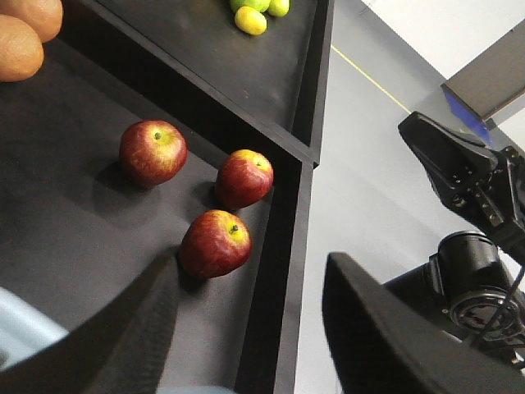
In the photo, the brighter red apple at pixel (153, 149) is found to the left of the gripper.
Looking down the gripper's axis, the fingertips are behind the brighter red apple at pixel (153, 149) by 0.352m.
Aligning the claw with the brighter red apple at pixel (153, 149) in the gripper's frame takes 0.111m to the left and 0.069m down.
